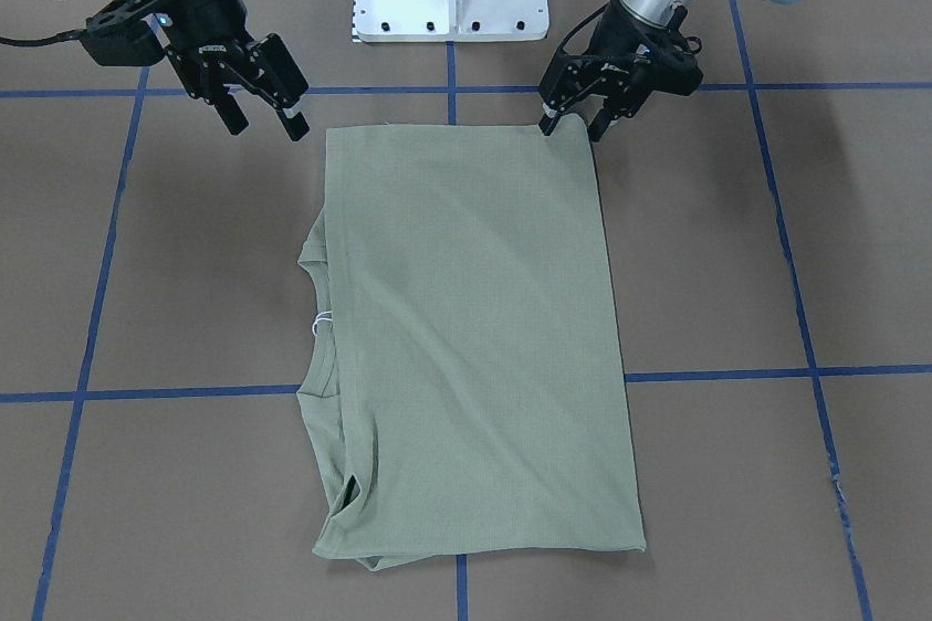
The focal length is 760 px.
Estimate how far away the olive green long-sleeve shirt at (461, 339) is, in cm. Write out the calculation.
Edges: (304, 351), (618, 327)
True size ≈ 35.0 cm
Apparent size = √((618 - 304)² + (351 - 327)²) = 315 px
Distance = focal length · true size / apparent size = 760 · 35.0 / 315 = 84.4 cm
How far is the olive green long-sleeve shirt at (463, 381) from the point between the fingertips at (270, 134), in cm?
32.4
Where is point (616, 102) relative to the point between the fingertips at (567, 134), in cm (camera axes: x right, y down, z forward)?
5.5, -3.0, -4.1
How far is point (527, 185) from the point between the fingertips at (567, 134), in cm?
8.8
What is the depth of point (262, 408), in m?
0.812
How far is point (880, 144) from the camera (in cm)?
99.5
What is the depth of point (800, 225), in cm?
93.4
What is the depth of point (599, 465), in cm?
78.2
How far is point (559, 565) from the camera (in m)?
0.758
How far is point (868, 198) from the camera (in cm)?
96.2
